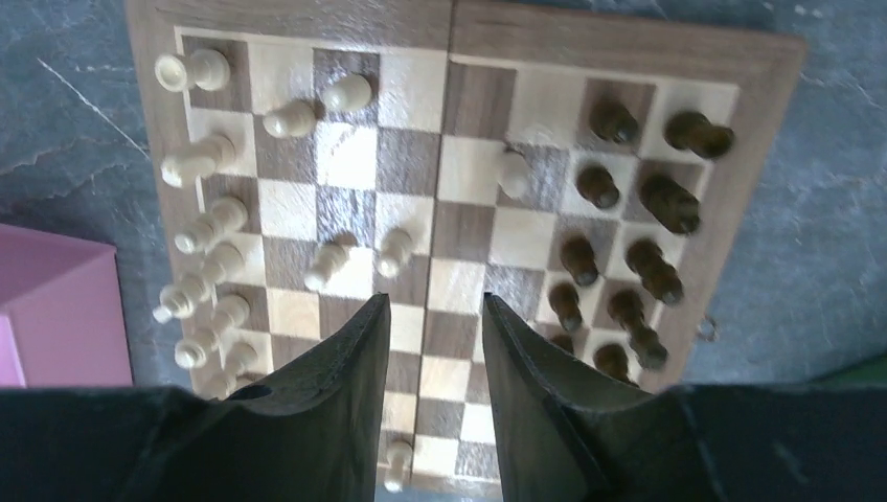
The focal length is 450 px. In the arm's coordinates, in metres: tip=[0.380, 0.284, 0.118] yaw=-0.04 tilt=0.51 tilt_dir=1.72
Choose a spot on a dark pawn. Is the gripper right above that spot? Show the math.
Dark pawn: pixel (666, 199)
Spot straight below the gripper: (453, 228)
Error right in the image ≈ 0.089 m
Error up in the image ≈ 0.023 m
Image right, in the arm's axes = (cos(yaw), sin(yaw)) = (cos(-0.04), sin(-0.04)) = (0.999, -0.040)
Image up, in the arm's axes = (-sin(yaw), cos(yaw)) = (0.040, 0.999)
Move = error right × image right + error up × image up = 0.089 × (0.999, -0.040) + 0.023 × (0.040, 0.999) = (0.090, 0.019) m
Goal = tip + move = (0.380, 0.284) + (0.090, 0.019) = (0.470, 0.303) m
Length of the move = √(0.090² + 0.019²) = 0.092 m
Lined up (within 0.02 m)? 0.092 ≥ 0.02, so no
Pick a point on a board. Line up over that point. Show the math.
Board: pixel (491, 72)
Spot straight below the gripper: (453, 228)
Error right in the image ≈ 0.016 m
Error up in the image ≈ 0.071 m
Image right, in the arm's axes = (cos(yaw), sin(yaw)) = (cos(-0.04), sin(-0.04)) = (0.999, -0.040)
Image up, in the arm's axes = (-sin(yaw), cos(yaw)) = (0.040, 0.999)
Move = error right × image right + error up × image up = 0.016 × (0.999, -0.040) + 0.071 × (0.040, 0.999) = (0.019, 0.070) m
Goal = tip + move = (0.380, 0.284) + (0.019, 0.070) = (0.399, 0.354) m
Length of the move = √(0.019² + 0.070²) = 0.073 m
Lined up to begin with (within 0.02 m)? 0.073 ≥ 0.02, so no
